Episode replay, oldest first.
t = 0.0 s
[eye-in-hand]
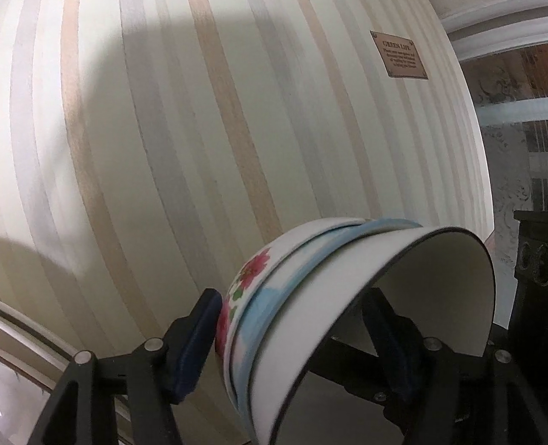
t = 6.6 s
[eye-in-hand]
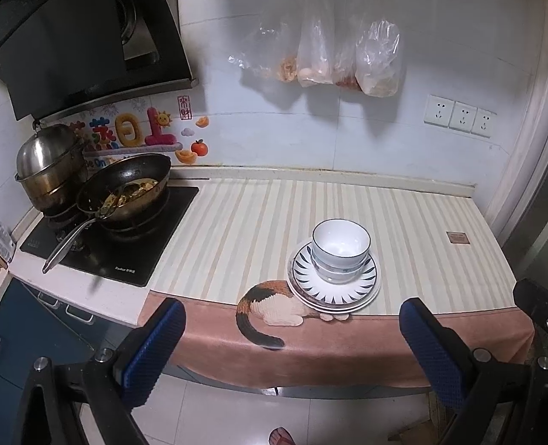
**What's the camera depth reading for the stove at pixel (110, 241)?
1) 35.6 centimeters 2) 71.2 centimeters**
2

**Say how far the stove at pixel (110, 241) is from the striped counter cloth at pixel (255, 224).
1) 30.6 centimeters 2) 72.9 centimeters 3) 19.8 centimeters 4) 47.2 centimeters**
4

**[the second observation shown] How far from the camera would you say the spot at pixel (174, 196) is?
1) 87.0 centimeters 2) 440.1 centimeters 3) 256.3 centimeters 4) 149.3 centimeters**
1

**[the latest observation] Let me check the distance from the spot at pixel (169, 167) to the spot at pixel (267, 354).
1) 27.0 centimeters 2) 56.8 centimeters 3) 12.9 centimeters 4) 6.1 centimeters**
2

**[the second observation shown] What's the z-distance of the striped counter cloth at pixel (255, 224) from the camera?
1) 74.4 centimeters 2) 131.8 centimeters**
1

